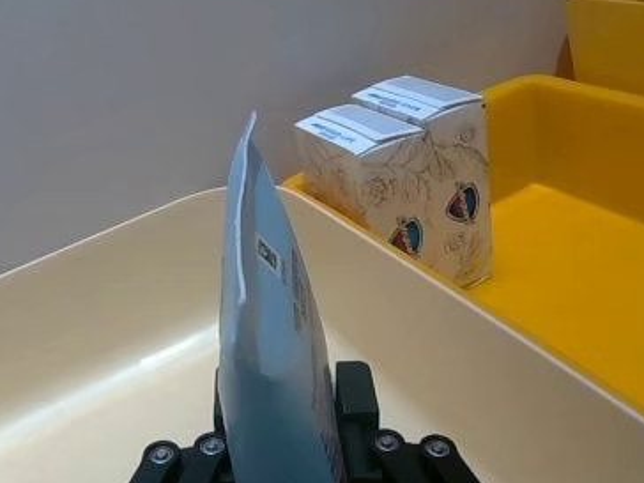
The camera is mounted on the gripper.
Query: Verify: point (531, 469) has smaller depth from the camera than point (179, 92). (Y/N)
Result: Y
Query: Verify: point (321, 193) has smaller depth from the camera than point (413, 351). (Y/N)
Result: N
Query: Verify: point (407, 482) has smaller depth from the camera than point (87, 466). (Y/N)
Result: Y
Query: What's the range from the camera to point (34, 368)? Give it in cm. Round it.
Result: 35 cm
